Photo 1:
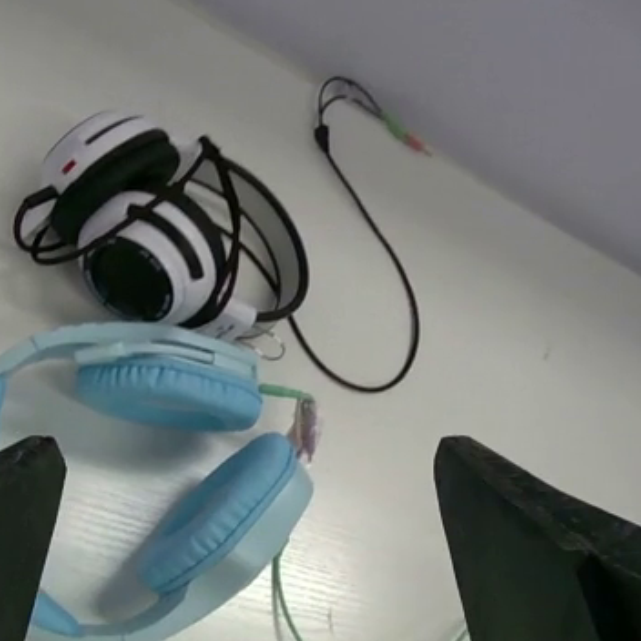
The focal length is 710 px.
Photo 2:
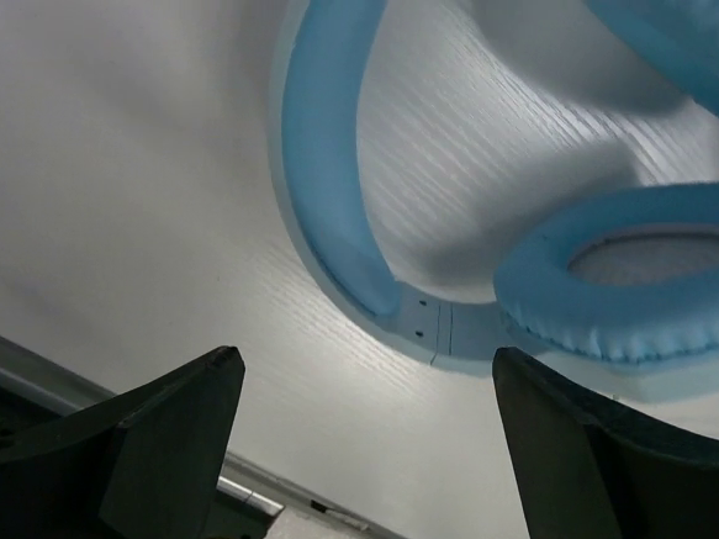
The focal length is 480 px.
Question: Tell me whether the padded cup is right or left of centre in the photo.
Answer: Right.

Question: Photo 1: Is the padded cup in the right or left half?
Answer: Left.

